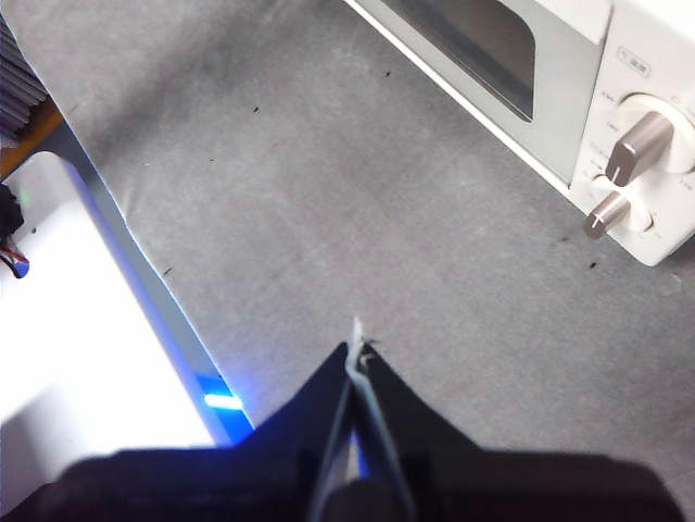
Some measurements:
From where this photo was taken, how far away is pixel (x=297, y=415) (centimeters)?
Roughly 8.9 centimeters.

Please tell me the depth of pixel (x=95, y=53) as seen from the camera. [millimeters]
Roughly 512 millimeters from the viewpoint.

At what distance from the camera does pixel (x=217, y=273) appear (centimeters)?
About 40.3 centimeters from the camera.

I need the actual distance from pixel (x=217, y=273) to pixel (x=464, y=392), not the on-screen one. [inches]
Straight line: 8.5 inches.

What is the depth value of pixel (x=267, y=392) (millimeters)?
366 millimeters.

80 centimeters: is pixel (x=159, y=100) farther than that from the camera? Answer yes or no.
No.

